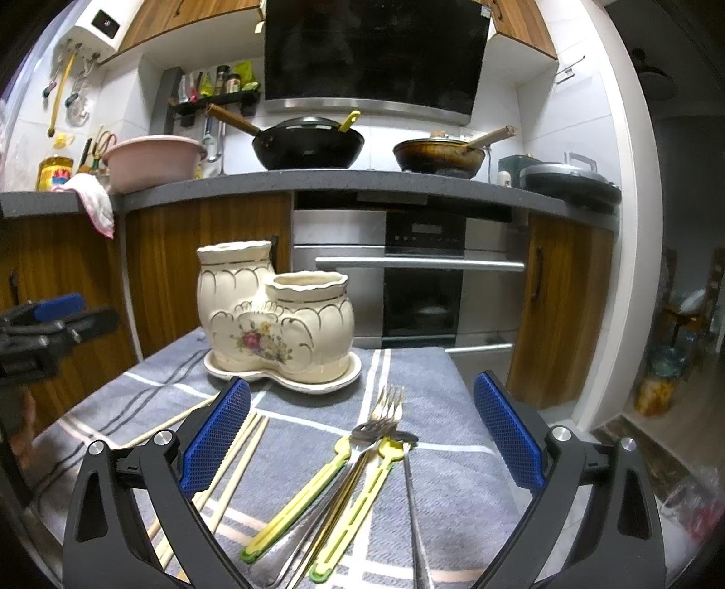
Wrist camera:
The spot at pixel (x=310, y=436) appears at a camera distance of twenty-two centimetres.
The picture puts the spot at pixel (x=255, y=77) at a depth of eighty-five centimetres.
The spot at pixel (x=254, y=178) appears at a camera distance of fifty-one centimetres.
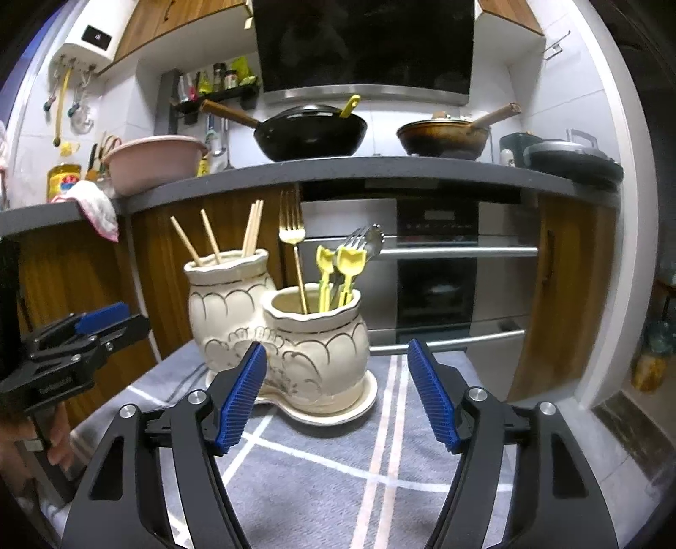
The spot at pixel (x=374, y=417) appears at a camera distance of twenty-three centimetres.
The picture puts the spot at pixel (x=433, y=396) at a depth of eight centimetres.
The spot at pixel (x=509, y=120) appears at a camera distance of ninety centimetres.
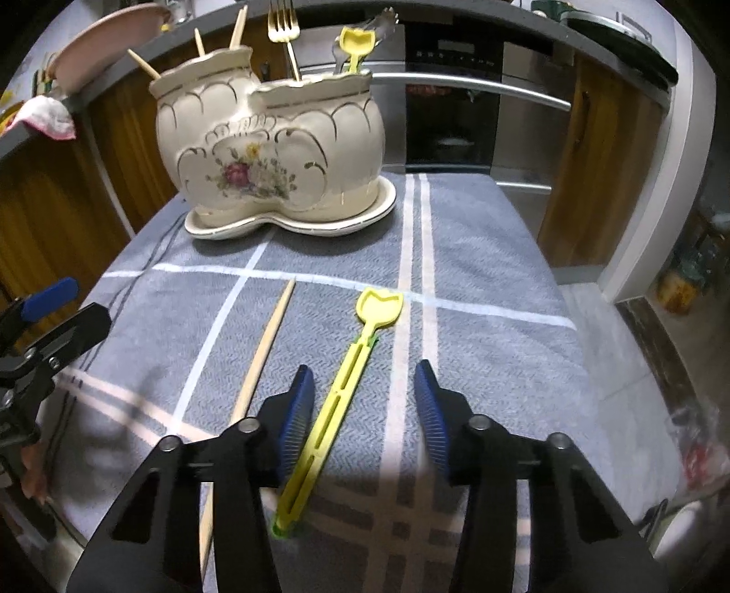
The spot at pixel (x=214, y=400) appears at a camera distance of twelve centimetres.
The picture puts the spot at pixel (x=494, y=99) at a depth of forty centimetres.
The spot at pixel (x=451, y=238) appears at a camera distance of twenty centimetres.
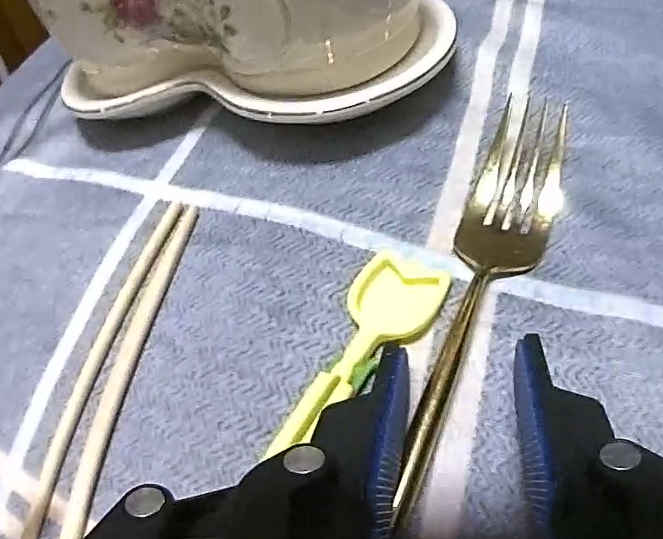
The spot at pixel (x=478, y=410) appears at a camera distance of twelve centimetres.
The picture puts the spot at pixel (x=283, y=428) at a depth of thirteen centimetres.
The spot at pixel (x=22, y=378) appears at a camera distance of sixteen centimetres.
